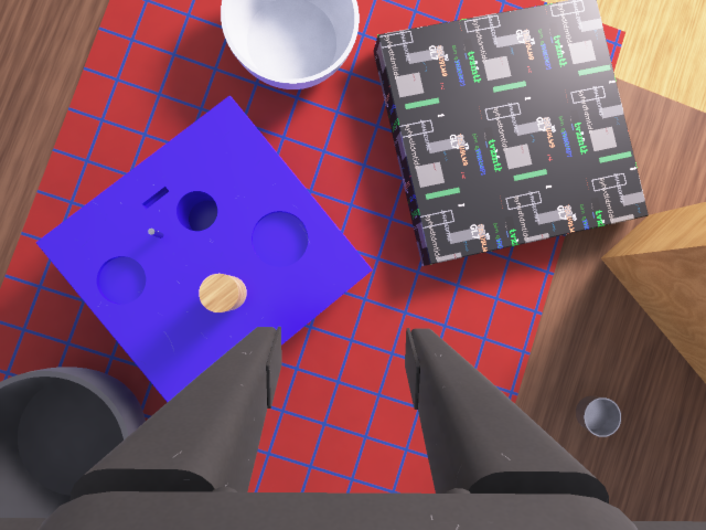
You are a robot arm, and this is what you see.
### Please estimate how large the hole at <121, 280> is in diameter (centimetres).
3.3 cm

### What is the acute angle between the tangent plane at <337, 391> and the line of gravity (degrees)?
90°

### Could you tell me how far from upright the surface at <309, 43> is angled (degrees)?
90°

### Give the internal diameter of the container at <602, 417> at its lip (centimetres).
3.0 cm

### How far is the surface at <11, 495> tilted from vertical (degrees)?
8°

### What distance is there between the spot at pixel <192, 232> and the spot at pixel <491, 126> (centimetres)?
24.7 cm

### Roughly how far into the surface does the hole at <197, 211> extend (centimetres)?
4.0 cm

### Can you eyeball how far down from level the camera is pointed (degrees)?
84°

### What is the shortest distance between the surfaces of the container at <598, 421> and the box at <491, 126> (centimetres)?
13.7 cm

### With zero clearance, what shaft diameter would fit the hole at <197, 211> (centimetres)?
2.9 cm

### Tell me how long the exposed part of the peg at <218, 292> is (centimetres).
4.6 cm

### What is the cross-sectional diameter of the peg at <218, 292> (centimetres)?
2.4 cm

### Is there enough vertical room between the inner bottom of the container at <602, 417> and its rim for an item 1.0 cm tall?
yes

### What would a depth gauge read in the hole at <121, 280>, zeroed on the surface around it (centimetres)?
0.5 cm

